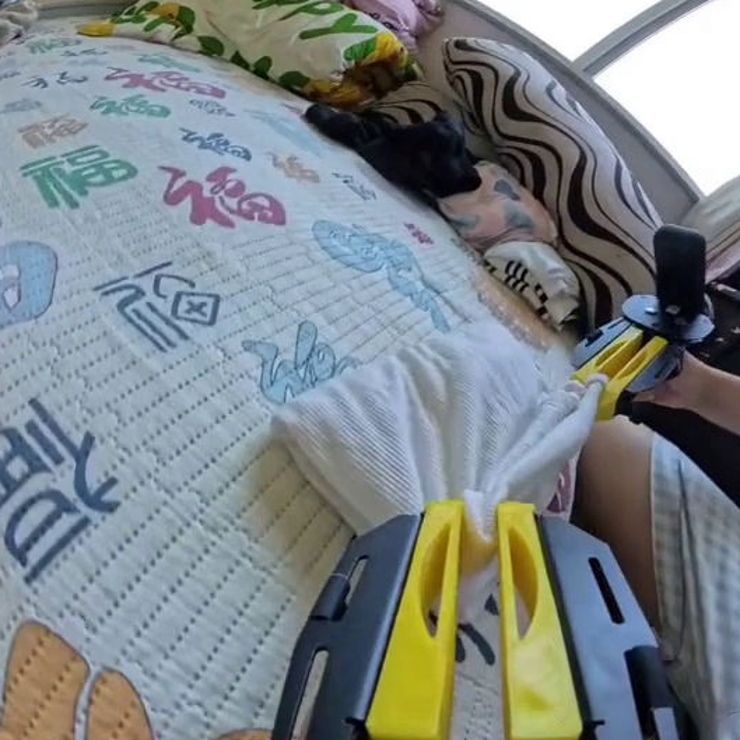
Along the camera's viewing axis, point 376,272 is 372 millimetres out.
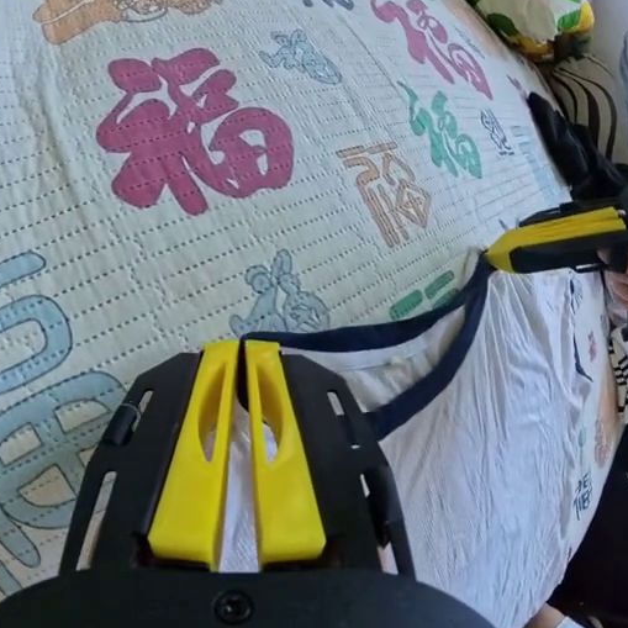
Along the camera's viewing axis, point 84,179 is 141 millimetres out.
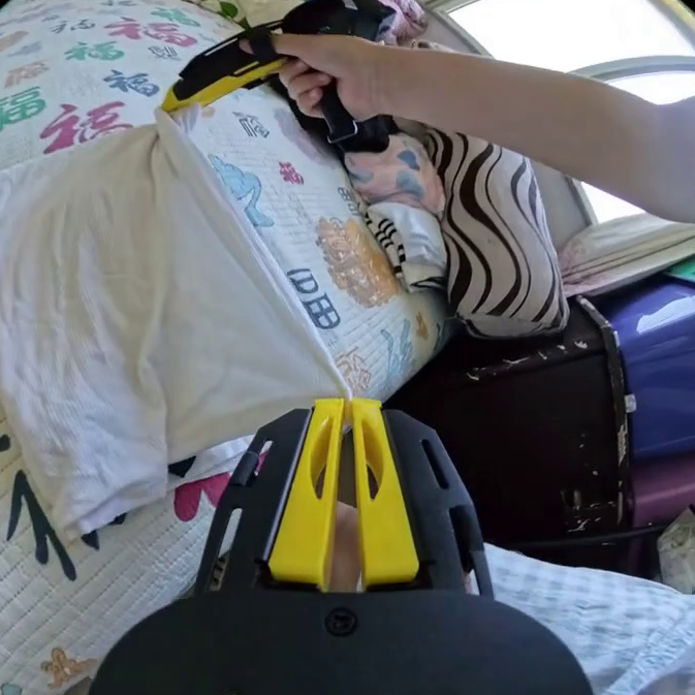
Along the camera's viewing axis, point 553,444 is 537 millimetres out.
